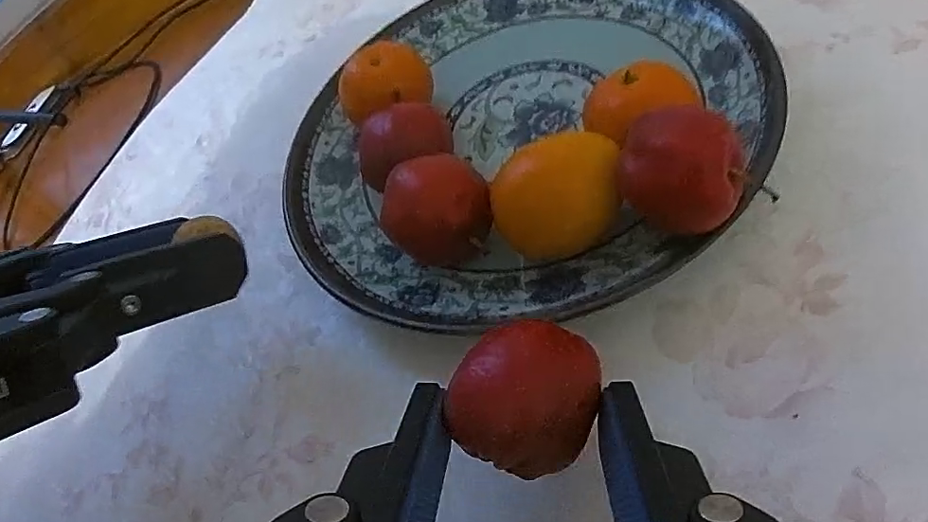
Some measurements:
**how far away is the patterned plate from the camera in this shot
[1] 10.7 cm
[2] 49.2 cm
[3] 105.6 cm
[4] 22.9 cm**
[4] 22.9 cm

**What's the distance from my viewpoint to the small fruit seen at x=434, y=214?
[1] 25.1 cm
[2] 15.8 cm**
[2] 15.8 cm

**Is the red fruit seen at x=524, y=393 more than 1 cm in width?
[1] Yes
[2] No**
[1] Yes

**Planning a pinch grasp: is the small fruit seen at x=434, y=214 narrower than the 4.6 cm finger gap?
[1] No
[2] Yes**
[2] Yes

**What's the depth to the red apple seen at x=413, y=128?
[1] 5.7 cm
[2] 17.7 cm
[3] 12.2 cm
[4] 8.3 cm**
[2] 17.7 cm

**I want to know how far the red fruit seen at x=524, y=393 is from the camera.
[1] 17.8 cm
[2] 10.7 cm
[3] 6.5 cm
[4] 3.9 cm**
[2] 10.7 cm

